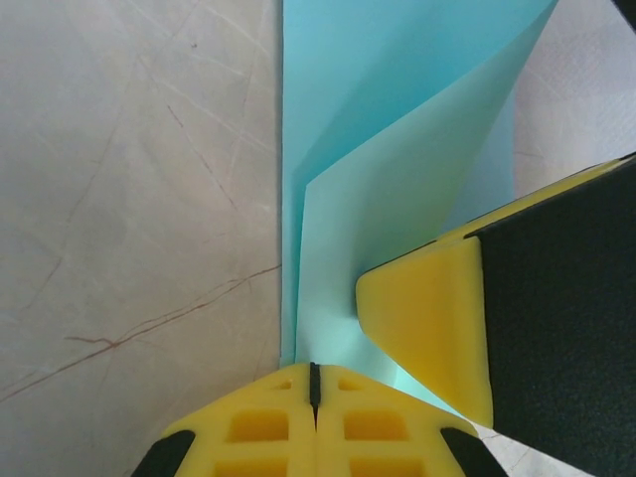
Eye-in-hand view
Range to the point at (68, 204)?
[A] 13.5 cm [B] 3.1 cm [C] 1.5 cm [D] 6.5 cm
D
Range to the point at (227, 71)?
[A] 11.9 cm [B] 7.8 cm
B
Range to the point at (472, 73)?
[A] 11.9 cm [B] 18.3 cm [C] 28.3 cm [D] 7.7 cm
A
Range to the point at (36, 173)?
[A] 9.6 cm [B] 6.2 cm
B
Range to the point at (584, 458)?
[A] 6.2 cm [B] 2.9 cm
A
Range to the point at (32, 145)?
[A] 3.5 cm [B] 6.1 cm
B
